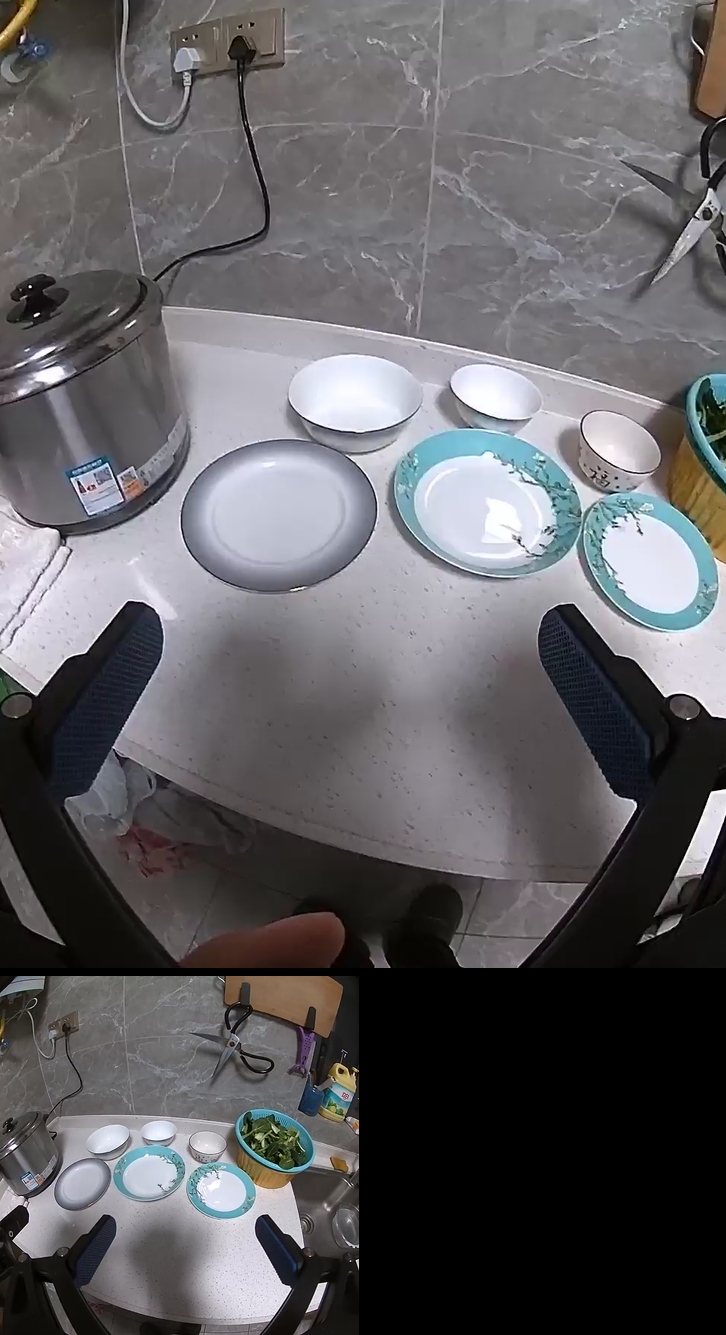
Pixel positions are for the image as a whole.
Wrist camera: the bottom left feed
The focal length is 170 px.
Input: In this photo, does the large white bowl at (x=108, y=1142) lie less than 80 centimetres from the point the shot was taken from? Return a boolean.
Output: True
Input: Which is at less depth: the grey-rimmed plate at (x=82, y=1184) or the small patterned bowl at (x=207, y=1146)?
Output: grey-rimmed plate
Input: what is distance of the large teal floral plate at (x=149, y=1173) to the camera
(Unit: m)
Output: 0.506
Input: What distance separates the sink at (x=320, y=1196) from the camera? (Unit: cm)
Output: 62.0
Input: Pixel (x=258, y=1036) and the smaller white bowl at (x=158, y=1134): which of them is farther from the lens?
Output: smaller white bowl at (x=158, y=1134)
